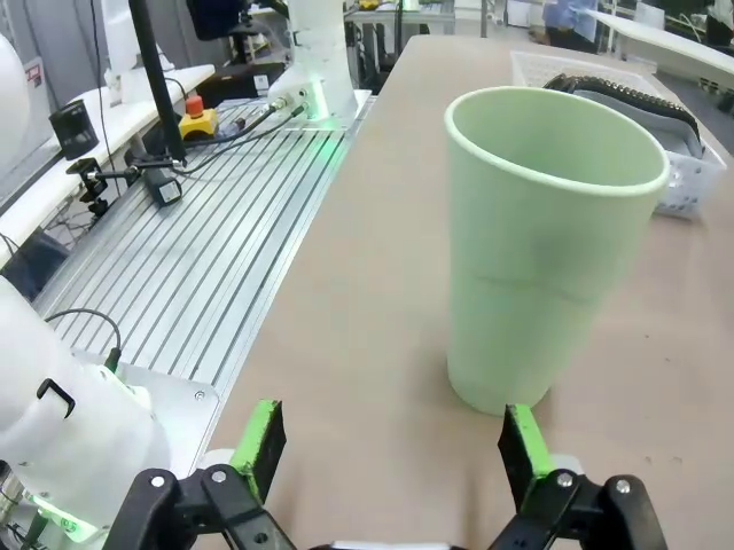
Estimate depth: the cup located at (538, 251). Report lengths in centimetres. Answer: 12.8 centimetres
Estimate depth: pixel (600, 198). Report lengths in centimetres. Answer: 10.4 centimetres
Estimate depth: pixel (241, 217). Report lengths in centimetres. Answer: 62.3 centimetres
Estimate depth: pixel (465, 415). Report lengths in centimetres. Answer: 21.5 centimetres
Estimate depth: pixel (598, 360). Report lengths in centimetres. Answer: 23.8 centimetres
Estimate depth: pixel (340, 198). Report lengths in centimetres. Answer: 39.5 centimetres
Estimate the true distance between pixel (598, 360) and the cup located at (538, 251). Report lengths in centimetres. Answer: 15.7 centimetres
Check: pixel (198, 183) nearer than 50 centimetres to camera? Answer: no
